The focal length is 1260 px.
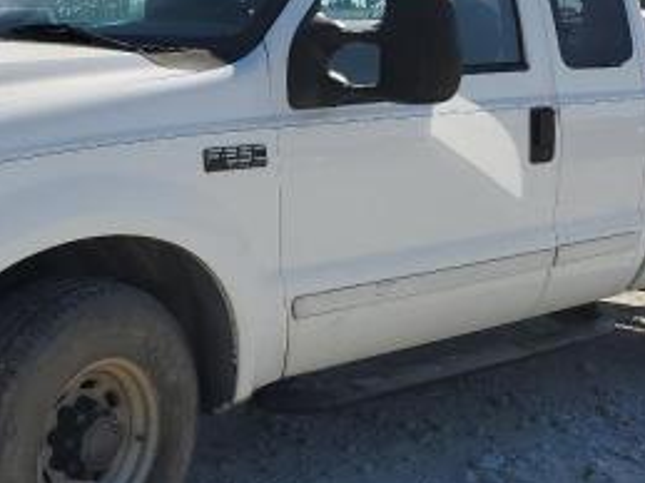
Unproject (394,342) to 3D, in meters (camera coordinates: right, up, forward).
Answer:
(0.23, -0.33, 4.19)

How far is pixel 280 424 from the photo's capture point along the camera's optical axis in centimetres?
486

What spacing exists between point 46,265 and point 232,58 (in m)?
0.79

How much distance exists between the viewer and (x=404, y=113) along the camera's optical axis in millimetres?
3905

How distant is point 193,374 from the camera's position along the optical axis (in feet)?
11.5

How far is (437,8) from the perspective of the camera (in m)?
3.54

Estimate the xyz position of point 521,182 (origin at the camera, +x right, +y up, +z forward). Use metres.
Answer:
(0.68, 0.20, 4.42)

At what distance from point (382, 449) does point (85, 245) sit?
1.75 meters

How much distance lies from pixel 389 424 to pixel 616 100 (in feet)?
4.88

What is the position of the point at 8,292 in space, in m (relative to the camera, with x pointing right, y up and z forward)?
(-0.82, -0.13, 3.22)

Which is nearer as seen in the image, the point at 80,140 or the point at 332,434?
the point at 80,140

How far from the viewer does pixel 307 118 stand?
3655mm

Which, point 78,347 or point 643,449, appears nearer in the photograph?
point 78,347

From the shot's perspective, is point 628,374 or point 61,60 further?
point 628,374

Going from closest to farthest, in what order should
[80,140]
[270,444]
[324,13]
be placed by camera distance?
[80,140] < [324,13] < [270,444]

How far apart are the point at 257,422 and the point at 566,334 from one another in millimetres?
1239

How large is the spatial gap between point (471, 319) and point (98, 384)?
1564mm

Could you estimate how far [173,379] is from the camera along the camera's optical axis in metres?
3.45

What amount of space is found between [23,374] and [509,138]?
2.01m

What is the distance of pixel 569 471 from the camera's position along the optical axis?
458 centimetres

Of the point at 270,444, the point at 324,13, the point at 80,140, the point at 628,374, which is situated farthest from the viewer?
the point at 628,374

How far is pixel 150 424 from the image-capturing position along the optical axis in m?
3.48

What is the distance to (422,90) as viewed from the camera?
3.59 m
